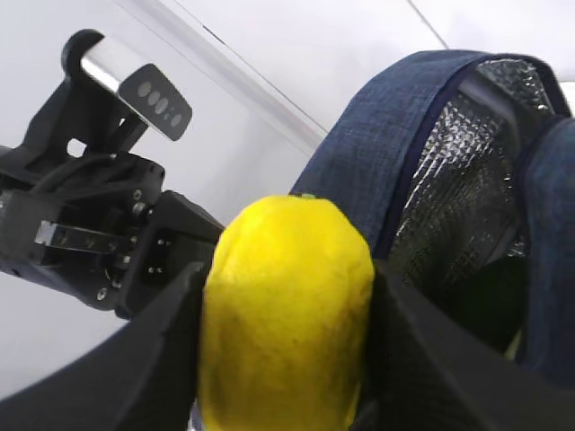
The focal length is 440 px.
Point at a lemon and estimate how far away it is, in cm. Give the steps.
Location: (287, 310)
Opposite edges: (202, 310), (367, 320)
Size in the image = sqrt((367 - 202)**2 + (320 - 310)**2) = 165 px
True size ~ 3.9 cm
Distance = focal length * true size / size in the image = 440 * 3.9 / 165 = 10.4 cm
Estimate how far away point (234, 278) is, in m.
0.097
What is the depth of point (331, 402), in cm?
9.8
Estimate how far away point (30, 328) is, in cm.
72.6
